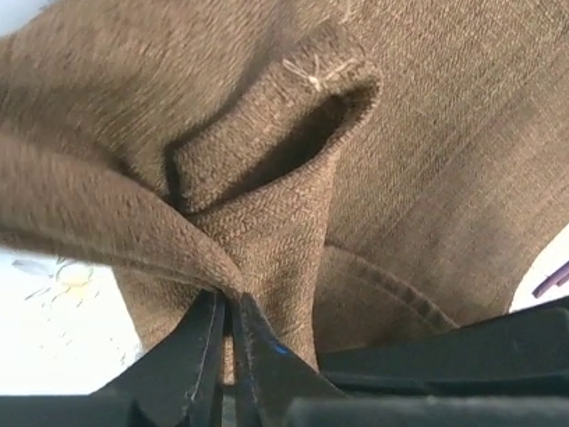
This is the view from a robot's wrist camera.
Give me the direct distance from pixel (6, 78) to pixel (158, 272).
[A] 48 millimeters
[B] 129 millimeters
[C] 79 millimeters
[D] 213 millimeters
A
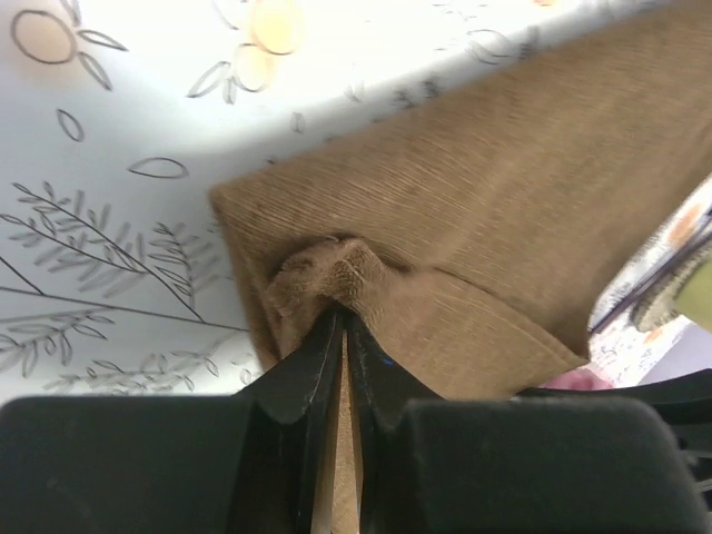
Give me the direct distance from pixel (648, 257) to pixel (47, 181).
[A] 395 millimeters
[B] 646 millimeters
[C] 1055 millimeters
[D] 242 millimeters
A
